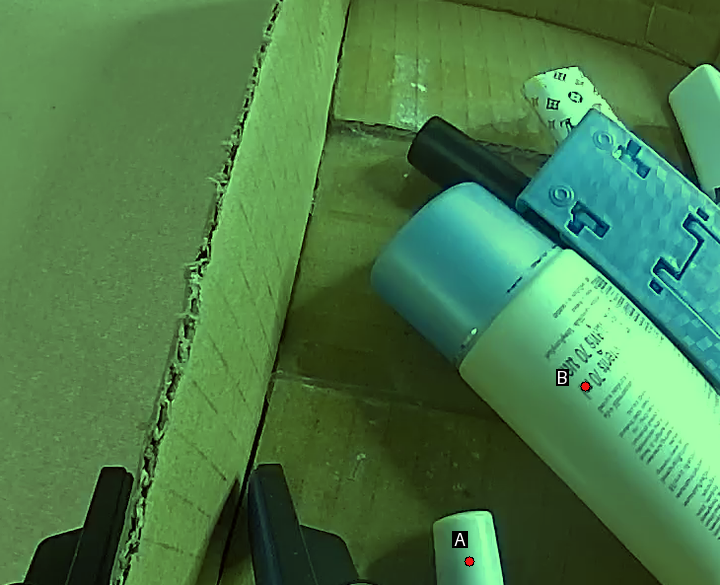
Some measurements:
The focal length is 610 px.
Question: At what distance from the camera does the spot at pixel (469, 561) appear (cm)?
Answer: approximately 11.1 cm

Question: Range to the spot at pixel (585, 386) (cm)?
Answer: approximately 11.6 cm

